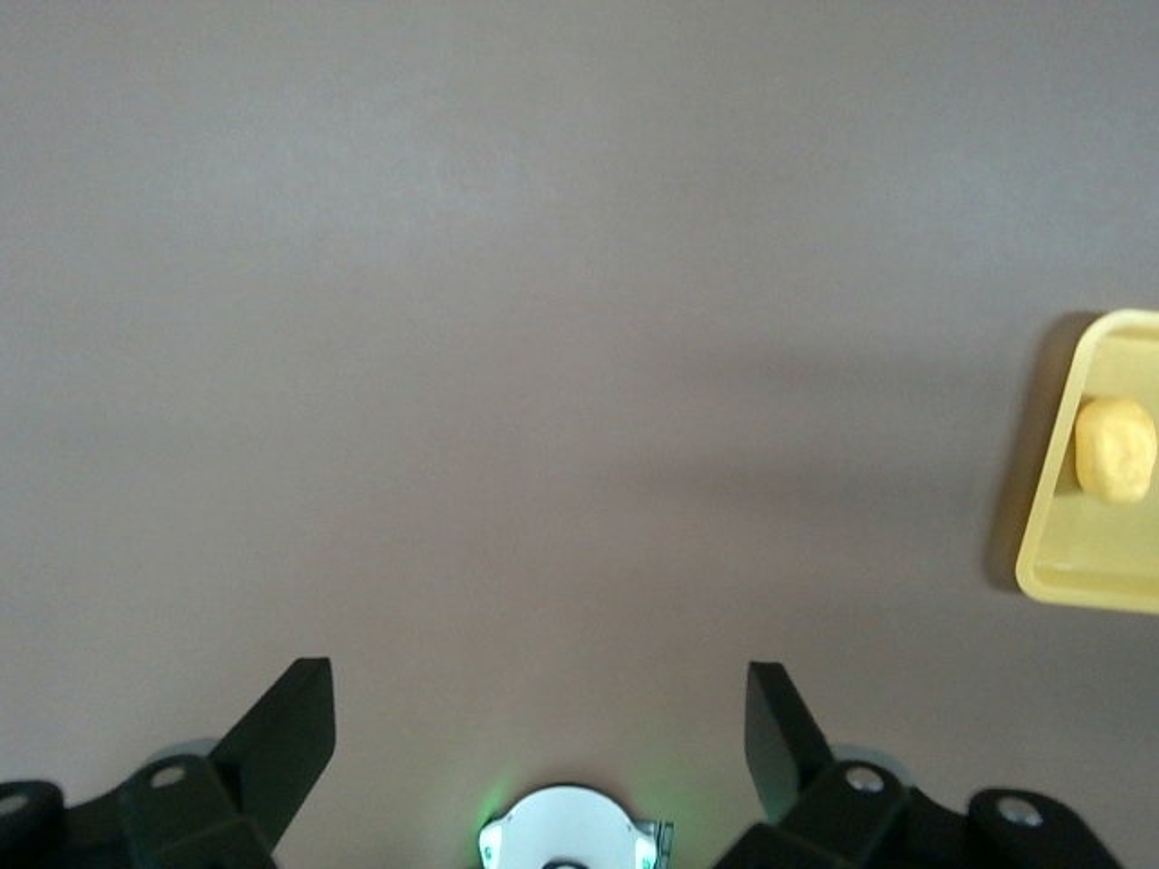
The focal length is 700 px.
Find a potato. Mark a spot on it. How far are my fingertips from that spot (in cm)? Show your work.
Where the fingertips would meet: at (541, 707), depth ≈ 16.4 cm
Potato: at (1114, 448), depth ≈ 56.7 cm
Forward = object depth - fingertip depth = 56.7 - 16.4 = 40.3 cm
Right of the fingertips ≈ 44.2 cm
Down from the fingertips ≈ -5.8 cm
Distance = √(forward² + right² + down²) = √(40.3² + 44.2² + (-5.8)²) = 60.1 cm
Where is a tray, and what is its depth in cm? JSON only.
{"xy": [1069, 571], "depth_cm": 63.4}
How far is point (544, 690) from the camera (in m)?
0.682
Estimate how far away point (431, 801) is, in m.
0.720
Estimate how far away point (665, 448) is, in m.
0.615
